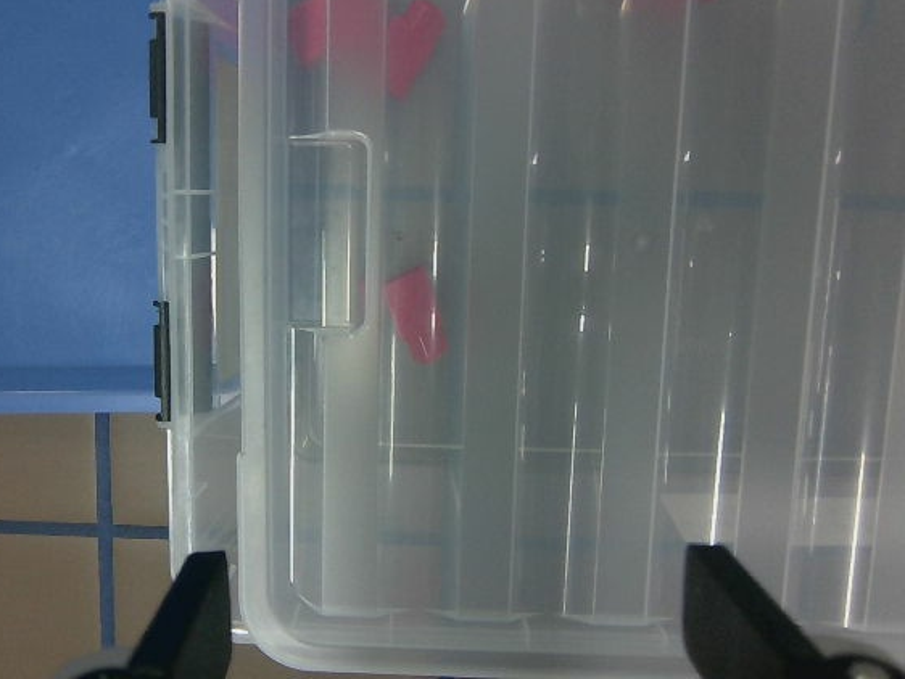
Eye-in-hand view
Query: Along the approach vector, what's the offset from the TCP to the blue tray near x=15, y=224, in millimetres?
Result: 326
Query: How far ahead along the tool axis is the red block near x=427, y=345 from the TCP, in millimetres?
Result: 94
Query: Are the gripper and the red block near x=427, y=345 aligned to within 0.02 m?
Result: No.
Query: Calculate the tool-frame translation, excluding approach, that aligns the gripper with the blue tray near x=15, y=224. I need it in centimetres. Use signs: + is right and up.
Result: -25.8, 6.7
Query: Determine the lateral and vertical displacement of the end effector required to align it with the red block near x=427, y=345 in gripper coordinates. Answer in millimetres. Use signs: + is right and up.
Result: -2, 31
